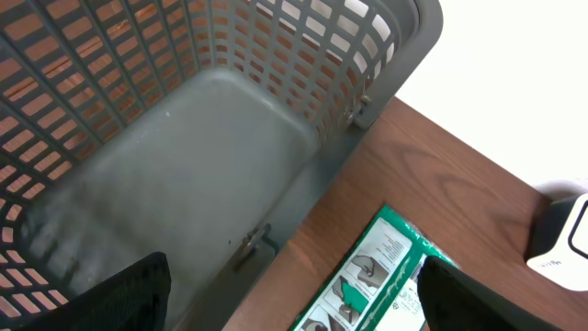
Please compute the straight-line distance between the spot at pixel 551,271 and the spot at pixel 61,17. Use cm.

68.6 cm

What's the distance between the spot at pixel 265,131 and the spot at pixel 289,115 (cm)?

4.8 cm

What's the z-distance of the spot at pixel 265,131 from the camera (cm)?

47.9 cm

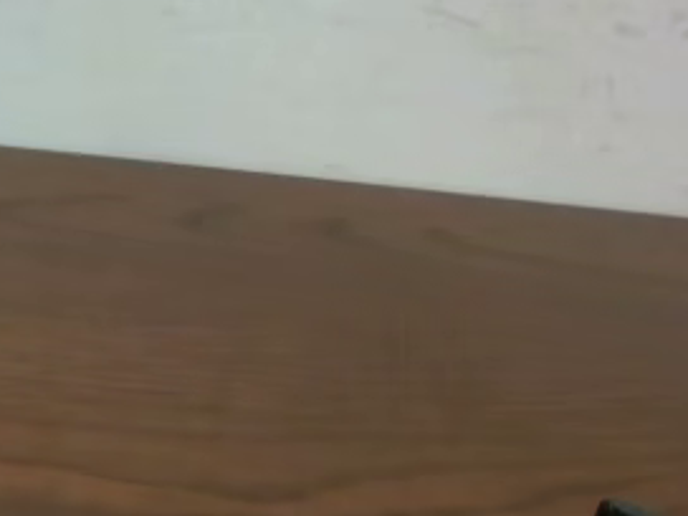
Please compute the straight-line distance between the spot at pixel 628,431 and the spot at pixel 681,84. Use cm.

29.6 cm

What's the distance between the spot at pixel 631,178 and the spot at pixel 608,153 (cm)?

2.9 cm

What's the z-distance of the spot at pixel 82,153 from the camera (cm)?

58.8 cm

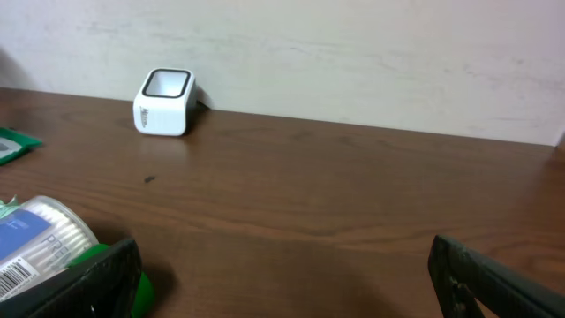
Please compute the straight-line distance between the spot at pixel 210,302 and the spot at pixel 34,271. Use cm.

13.2 cm

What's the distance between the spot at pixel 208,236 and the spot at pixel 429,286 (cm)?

23.4 cm

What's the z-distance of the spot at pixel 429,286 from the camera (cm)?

28.3 cm

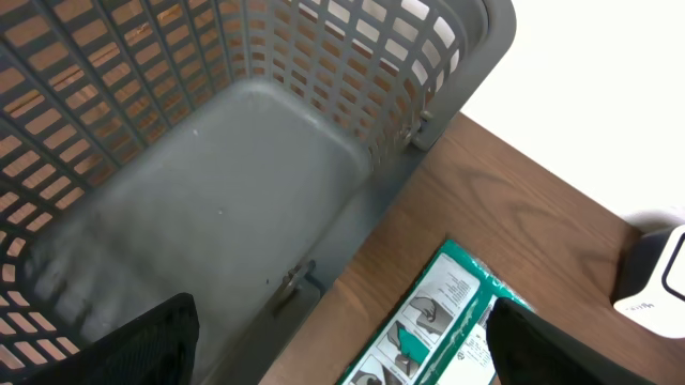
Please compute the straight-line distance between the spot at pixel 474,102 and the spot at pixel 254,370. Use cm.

50.8 cm

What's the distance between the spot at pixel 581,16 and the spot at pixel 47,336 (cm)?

63.0 cm

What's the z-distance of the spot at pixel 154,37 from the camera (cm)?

33.3 cm

